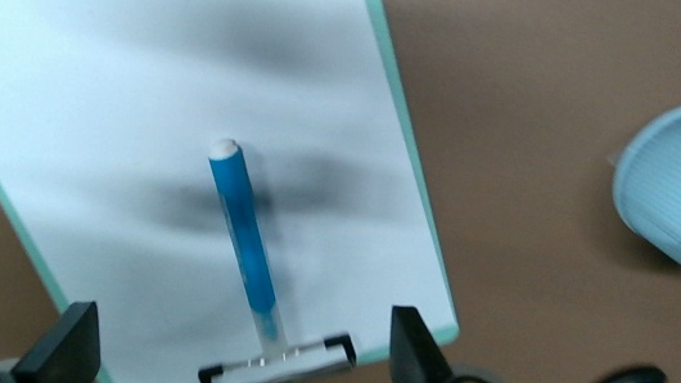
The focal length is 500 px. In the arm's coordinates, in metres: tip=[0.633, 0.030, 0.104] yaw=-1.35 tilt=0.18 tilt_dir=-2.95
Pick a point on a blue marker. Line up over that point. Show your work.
Blue marker: at (229, 167)
Spot straight below the gripper: (260, 189)
Offset right in the picture ≈ -0.014 m
Offset up in the picture ≈ 0.018 m
Picture right, in the arm's axes = (cos(yaw), sin(yaw)) = (cos(-1.35), sin(-1.35)) = (0.219, -0.976)
Picture up, in the arm's axes = (-sin(yaw), cos(yaw)) = (0.976, 0.219)
Move = offset right · picture right + offset up · picture up = -0.014 · (0.219, -0.976) + 0.018 · (0.976, 0.219) = (0.015, 0.018) m
Goal = tip + move = (0.633, 0.030) + (0.015, 0.018) = (0.648, 0.048) m
Distance to move = √(0.015² + 0.018²) = 0.023 m
Lined up already (within 0.02 m)? 0.023 ≥ 0.02, so no
